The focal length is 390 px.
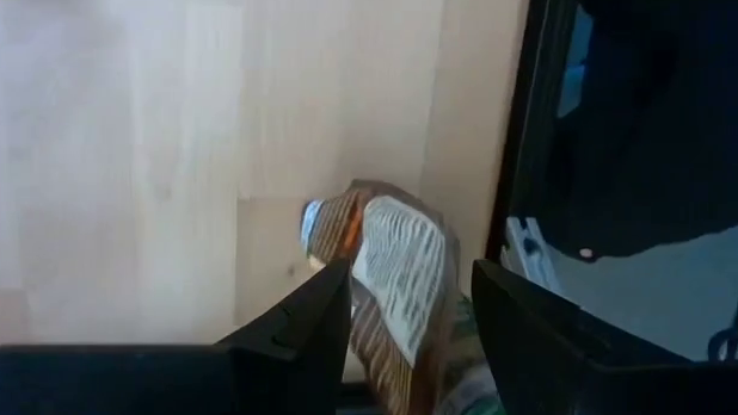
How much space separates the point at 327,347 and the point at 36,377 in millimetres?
47

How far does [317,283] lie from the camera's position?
0.09 m

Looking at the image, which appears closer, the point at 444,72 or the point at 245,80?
the point at 245,80

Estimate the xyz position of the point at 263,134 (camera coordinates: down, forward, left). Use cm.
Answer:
(-3.6, 18.9, 5.2)

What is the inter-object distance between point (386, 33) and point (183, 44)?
9.5 cm

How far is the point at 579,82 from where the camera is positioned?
0.22m

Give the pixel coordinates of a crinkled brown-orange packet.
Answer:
[388,278]

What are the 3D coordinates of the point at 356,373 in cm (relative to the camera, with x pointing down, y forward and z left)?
(9.8, 22.6, 0.7)

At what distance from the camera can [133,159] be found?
17.8 cm

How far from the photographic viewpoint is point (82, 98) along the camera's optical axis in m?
0.17

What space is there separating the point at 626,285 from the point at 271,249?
0.24 meters

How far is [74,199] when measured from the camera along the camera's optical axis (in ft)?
0.58

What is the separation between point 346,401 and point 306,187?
12.8 cm

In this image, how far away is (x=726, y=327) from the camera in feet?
0.98

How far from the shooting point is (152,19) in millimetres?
168

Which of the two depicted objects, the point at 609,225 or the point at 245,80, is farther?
the point at 609,225

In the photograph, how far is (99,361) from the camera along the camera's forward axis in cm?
3.5

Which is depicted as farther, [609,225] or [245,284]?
[609,225]
